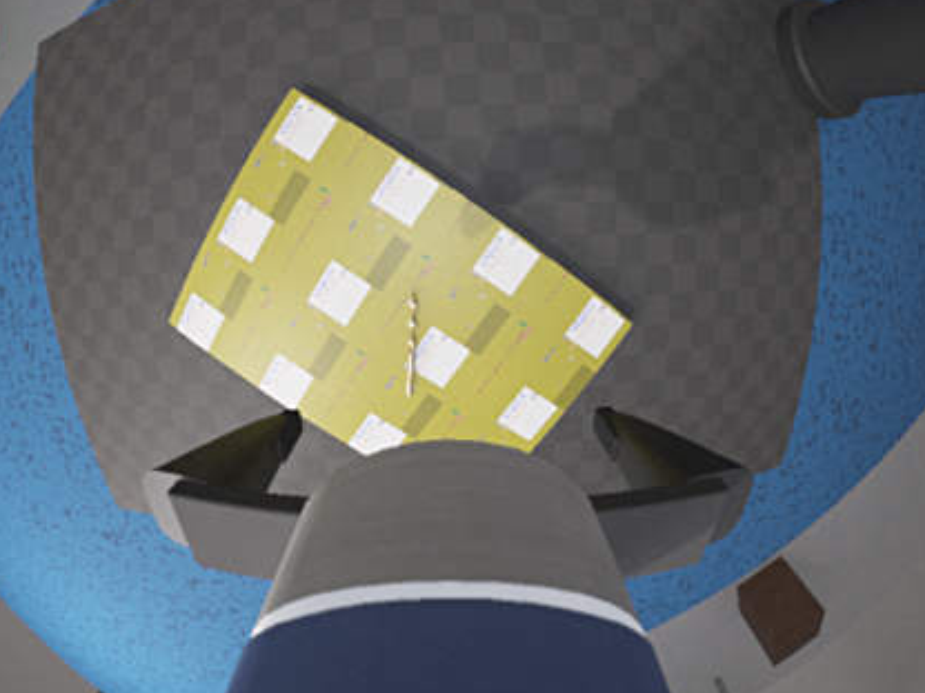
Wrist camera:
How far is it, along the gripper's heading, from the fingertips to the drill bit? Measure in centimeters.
9.7 centimeters
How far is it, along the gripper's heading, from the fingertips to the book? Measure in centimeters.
9.9 centimeters
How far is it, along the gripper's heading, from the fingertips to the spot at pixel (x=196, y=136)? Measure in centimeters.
10.9 centimeters
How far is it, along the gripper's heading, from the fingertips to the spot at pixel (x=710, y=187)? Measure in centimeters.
11.5 centimeters
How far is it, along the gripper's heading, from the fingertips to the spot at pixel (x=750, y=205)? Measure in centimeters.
11.5 centimeters
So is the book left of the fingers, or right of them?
Left
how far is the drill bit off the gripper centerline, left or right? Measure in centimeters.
Left by 1.8 centimeters
